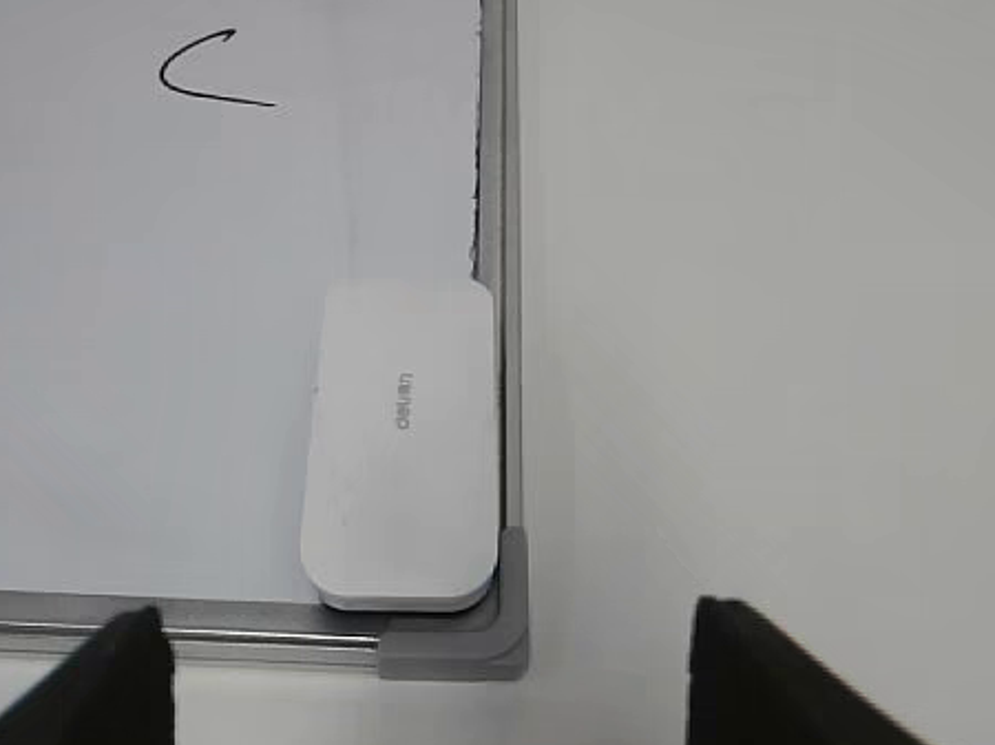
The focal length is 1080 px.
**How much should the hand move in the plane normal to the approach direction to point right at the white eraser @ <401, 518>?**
Left by 0.5 centimetres, then down by 8.2 centimetres.

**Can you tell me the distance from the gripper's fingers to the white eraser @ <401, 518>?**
20.9 centimetres.

